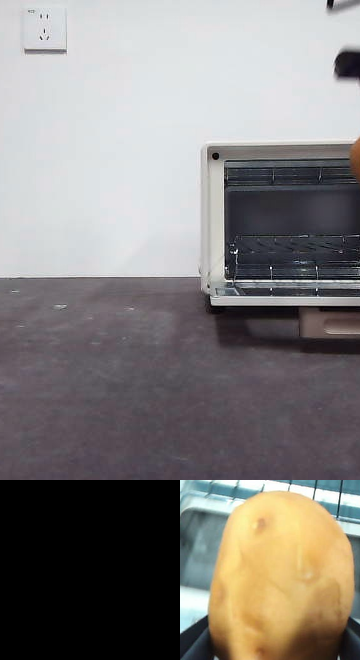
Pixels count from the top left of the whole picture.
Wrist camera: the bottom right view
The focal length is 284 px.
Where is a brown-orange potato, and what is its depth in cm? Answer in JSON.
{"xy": [281, 597], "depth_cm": 8.8}
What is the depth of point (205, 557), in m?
0.313
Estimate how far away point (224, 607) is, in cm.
9.4
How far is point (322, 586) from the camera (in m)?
0.093
